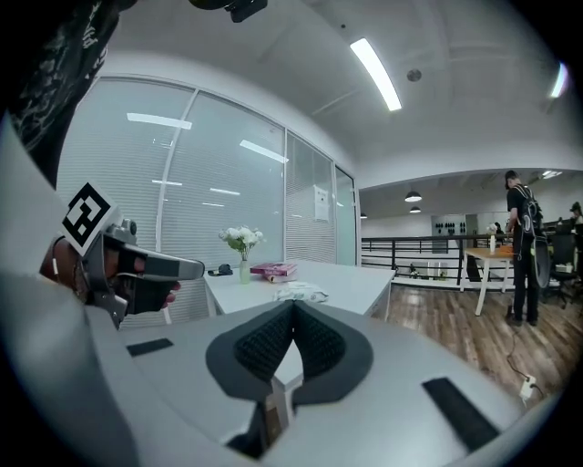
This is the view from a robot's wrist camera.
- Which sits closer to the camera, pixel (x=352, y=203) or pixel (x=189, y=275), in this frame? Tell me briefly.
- Pixel (x=189, y=275), it seems.
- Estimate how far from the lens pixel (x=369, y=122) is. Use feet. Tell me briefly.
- About 7.4 feet.
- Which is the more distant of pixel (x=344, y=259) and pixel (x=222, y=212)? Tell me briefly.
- Probably pixel (x=344, y=259).
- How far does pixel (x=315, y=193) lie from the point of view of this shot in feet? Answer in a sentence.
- That's 6.1 feet.
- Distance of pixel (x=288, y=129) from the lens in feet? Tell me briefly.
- Around 5.1 feet.
